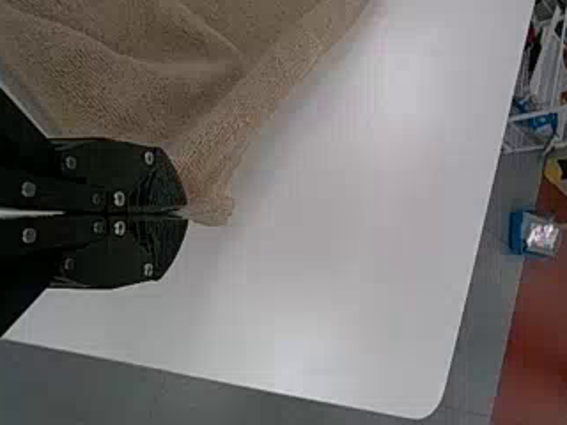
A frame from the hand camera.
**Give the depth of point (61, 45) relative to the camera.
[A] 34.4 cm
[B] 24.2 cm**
B

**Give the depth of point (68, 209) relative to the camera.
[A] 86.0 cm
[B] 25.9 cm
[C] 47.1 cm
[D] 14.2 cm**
D

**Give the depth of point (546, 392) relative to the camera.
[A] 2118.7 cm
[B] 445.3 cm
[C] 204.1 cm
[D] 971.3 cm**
C

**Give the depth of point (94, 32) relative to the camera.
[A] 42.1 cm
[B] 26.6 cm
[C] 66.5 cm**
B

